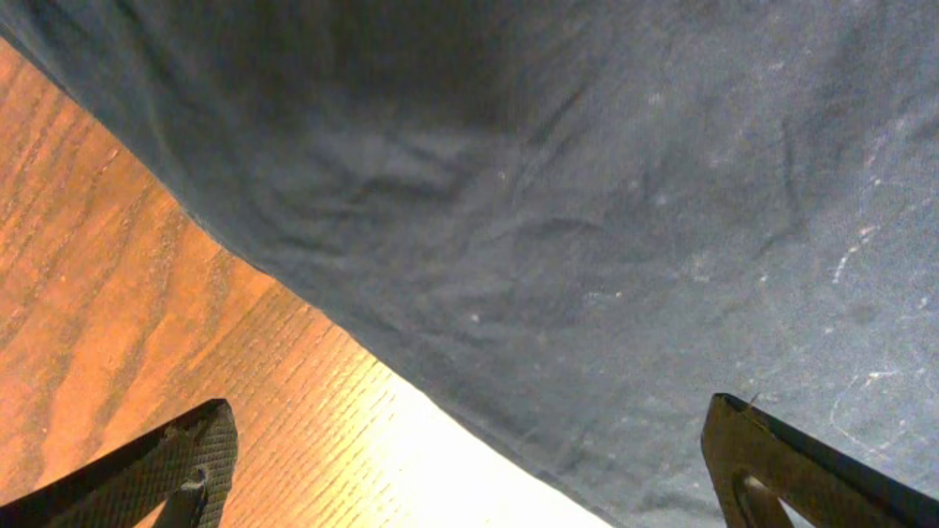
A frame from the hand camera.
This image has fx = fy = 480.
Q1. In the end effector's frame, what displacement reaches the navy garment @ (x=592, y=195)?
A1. 0.047 meters right; 0.019 meters up; 0.103 meters forward

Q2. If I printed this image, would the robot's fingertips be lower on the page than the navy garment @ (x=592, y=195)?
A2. yes

